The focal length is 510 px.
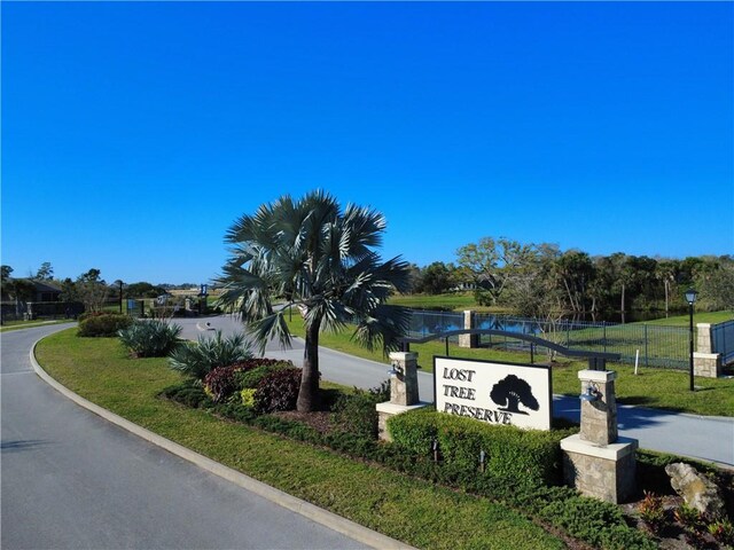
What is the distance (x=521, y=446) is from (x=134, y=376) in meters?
12.6

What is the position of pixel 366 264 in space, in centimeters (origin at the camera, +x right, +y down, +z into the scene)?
(-1, -21, 991)

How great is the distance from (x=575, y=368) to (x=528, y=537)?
489 inches

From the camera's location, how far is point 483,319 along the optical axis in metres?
24.2

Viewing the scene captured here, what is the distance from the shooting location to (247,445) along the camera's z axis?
27.2ft

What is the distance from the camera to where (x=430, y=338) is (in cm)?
866

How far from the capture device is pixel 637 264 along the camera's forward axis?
189 feet

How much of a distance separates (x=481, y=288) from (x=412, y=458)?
52348mm

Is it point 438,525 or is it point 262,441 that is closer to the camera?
point 438,525

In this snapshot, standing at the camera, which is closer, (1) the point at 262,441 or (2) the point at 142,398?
(1) the point at 262,441

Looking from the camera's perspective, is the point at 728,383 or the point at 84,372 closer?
the point at 728,383

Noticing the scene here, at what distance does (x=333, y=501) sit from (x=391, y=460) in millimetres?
1327

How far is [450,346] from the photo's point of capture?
73.8 feet

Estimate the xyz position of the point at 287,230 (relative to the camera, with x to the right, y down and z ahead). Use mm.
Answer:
(-1508, -835, 9680)

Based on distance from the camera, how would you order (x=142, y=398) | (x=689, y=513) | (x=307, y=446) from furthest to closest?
(x=142, y=398) > (x=307, y=446) > (x=689, y=513)

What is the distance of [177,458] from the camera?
7.94 metres

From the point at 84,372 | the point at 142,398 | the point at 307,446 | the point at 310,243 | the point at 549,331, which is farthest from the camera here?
the point at 549,331

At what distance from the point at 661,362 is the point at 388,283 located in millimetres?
11176

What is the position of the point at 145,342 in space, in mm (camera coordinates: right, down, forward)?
(-8444, 2553, 19469)

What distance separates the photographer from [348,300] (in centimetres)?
952

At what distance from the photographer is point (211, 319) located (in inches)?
1740

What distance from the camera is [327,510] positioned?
19.0 ft

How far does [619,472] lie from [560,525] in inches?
43.9
